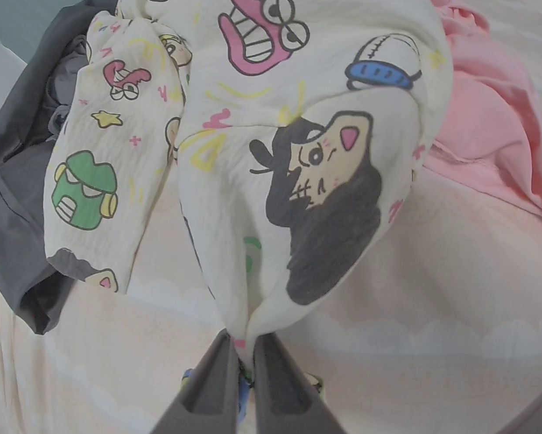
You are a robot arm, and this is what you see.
Input: Could you estimate how far the spot at (143,236) is from the camera in cm?
Output: 12.4
Input: Could you estimate how far the spot at (379,336) is from the camera in cm?
Output: 7.9
Input: Could you estimate how far the spot at (295,352) is from the camera in cm?
Output: 8.5
